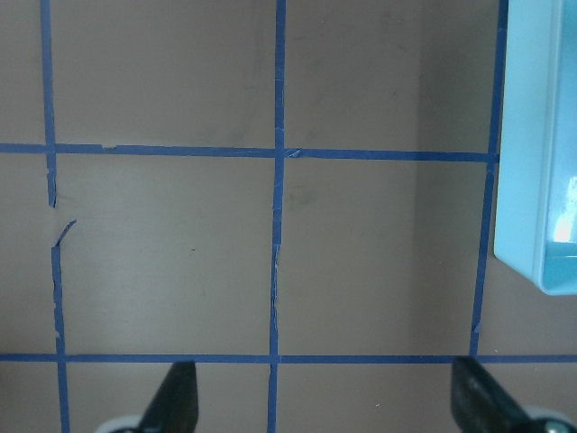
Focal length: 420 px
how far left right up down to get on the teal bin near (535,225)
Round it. right: 22 centimeters, up: 2 centimeters
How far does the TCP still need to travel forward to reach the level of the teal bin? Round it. 24 centimeters
